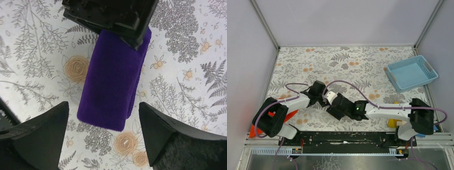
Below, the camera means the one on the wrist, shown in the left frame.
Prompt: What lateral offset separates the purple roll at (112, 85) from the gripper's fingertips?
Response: Right by 1.0 cm.

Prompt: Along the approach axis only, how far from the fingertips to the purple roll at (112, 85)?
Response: 3.4 cm.

